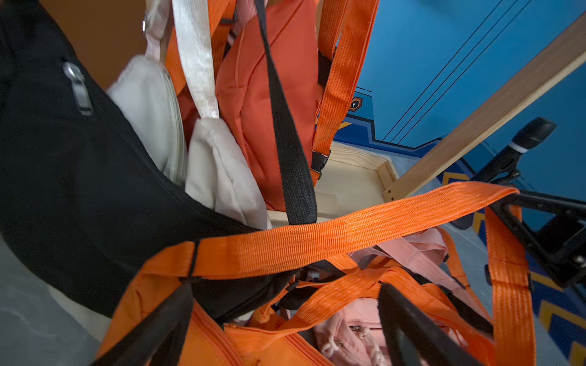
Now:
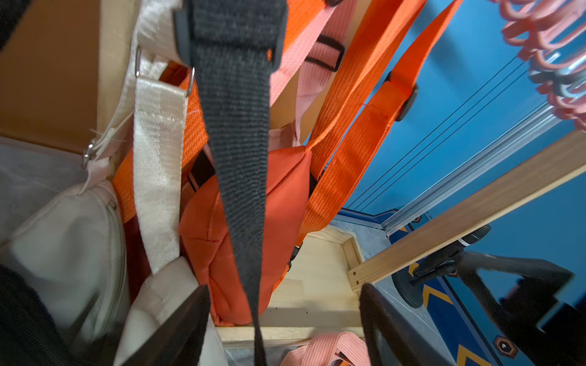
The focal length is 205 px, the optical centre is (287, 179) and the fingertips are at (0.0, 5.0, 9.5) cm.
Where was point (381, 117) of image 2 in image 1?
out of view
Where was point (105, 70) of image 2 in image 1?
out of view
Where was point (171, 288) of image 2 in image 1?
[215, 129]
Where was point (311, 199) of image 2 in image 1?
[328, 81]
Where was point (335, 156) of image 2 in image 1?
[344, 24]
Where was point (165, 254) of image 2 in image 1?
[208, 108]
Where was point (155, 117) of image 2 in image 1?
out of view
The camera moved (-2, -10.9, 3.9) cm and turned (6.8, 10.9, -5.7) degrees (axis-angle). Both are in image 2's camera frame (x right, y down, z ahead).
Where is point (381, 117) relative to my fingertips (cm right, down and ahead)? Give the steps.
Match in image 1: out of view, so can't triangulate
Depth by eye ≈ 17.9 cm
Right of the camera ≈ 8.2 cm
Down from the camera ≈ -5.1 cm
From the fingertips = (right, down, depth) - fingertips = (8.2, -5.1, 17.9) - (0.0, 5.0, 9.5) = (8.2, -10.1, 8.4) cm
Between the fingers? no
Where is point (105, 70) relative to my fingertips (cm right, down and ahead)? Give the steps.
Match in image 1: out of view, so can't triangulate
Depth by eye ≈ 13.5 cm
Right of the camera ≈ -12.0 cm
Down from the camera ≈ -6.7 cm
From the fingertips = (right, down, depth) - fingertips = (-12.0, -6.7, 13.5) - (0.0, 5.0, 9.5) = (-12.0, -11.7, 4.0) cm
Between the fingers? no
